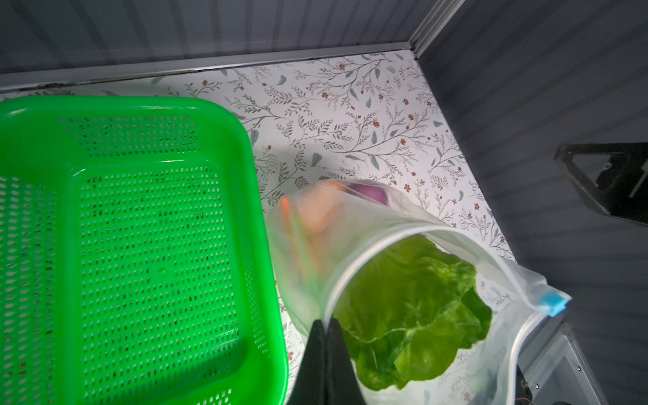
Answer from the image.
Report the depth value at the surface at <565, 254>. Reply in plain English. Answer: Somewhere near 515 mm.
Report the depth value at the surface at <556, 91>. Reply in plain English. Answer: Somewhere near 450 mm.
Report the depth value at the surface at <87, 301>. Reply in plain English. Answer: Somewhere near 277 mm.
Report the depth value at the surface at <520, 243>. Reply in plain English. Answer: Somewhere near 588 mm.
